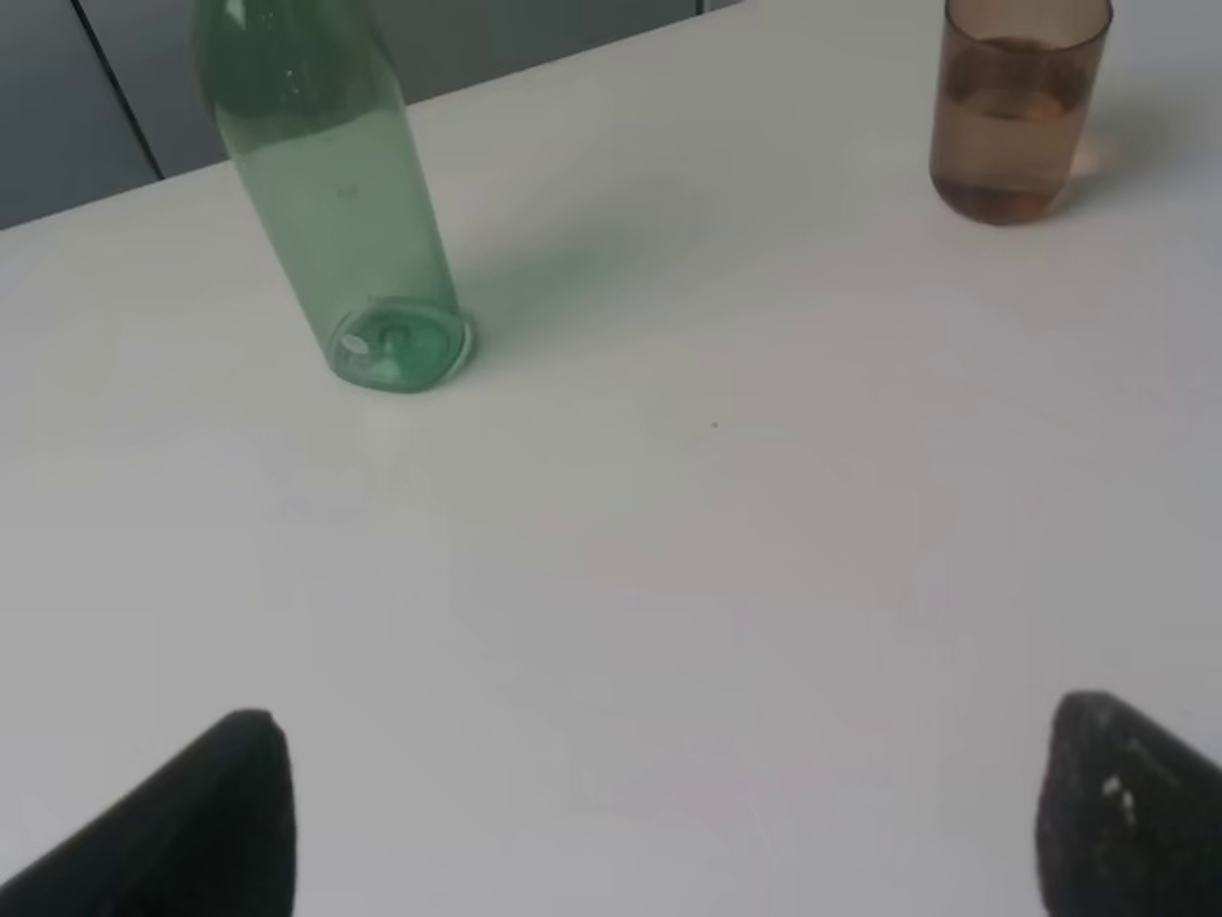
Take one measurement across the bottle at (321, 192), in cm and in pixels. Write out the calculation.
Physical size: about 6.0 cm
Opposite edges: (259, 213), (417, 160)
Size in pixels = sqrt((417 - 259)^2 + (213 - 160)^2) = 167 px
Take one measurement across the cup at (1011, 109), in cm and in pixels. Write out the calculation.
Physical size: about 6.3 cm
Opposite edges: (933, 103), (1087, 115)
Size in pixels = sqrt((1087 - 933)^2 + (115 - 103)^2) = 154 px
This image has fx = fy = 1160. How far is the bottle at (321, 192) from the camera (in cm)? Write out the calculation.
Depth = focal length * physical size / size in pixels = 1160 * 6.0 / 167 = 41.7 cm
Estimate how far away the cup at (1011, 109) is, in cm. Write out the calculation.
Depth = focal length * physical size / size in pixels = 1160 * 6.3 / 154 = 47.5 cm
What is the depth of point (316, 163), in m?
0.403
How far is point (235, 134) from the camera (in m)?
0.395
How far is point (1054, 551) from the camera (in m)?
0.408
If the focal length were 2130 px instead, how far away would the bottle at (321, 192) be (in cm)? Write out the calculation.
Depth = focal length * physical size / size in pixels = 2130 * 6.0 / 167 = 76.5 cm
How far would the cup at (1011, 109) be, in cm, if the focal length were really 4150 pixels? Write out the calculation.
Depth = focal length * physical size / size in pixels = 4150 * 6.3 / 154 = 169.8 cm
